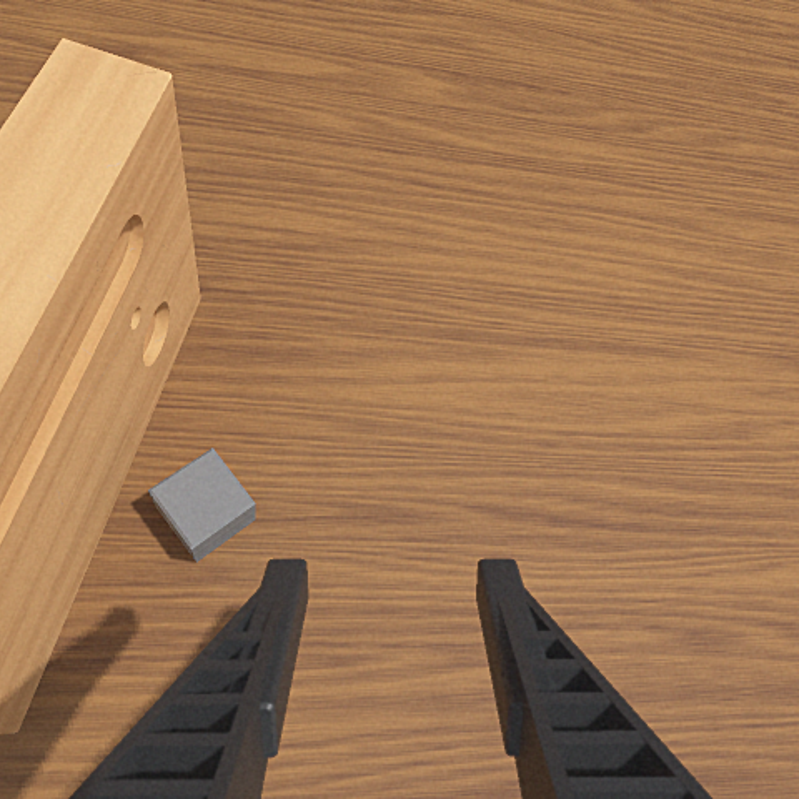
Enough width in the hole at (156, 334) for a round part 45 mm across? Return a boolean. False
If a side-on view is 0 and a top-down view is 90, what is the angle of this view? About 64 degrees.
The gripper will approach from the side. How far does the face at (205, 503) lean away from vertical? About 90 degrees.
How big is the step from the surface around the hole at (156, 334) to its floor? About 5 mm.
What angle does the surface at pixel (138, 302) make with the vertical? About 1 degree.
